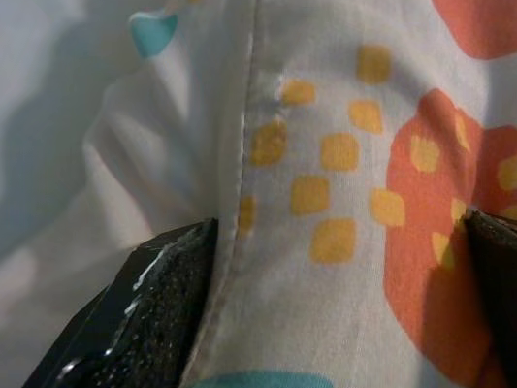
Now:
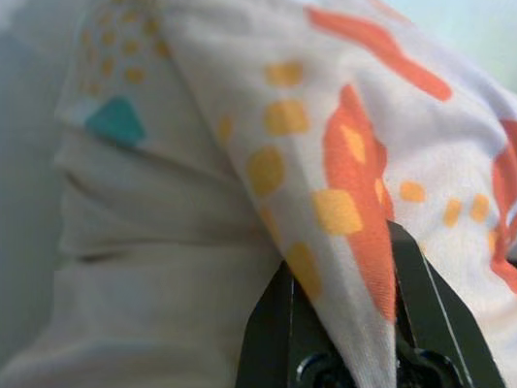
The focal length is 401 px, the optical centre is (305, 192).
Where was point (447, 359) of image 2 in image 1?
on the gripper
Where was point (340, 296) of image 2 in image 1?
moved
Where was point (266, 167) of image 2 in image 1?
moved
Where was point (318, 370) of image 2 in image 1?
on the gripper
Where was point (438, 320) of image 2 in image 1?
on the gripper
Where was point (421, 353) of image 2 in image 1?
on the gripper
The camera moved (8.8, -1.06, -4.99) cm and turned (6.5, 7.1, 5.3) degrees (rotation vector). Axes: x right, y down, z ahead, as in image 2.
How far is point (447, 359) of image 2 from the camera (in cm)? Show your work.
Same point in image 1: it moves with the camera, so can't triangulate
Estimated depth ≈ 6.0 cm
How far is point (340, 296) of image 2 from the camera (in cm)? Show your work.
Same point in image 1: it moved, so can't triangulate
Estimated depth ≈ 6.3 cm
